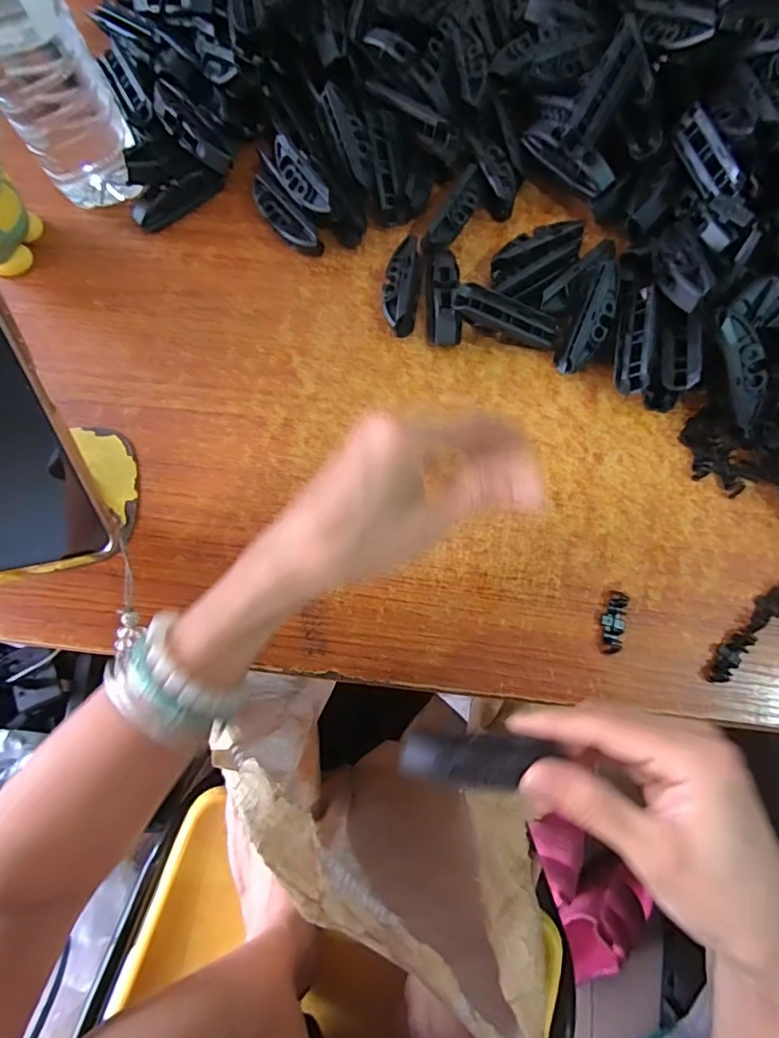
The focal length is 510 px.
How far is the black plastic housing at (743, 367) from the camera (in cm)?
29.4
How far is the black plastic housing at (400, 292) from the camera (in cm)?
34.5
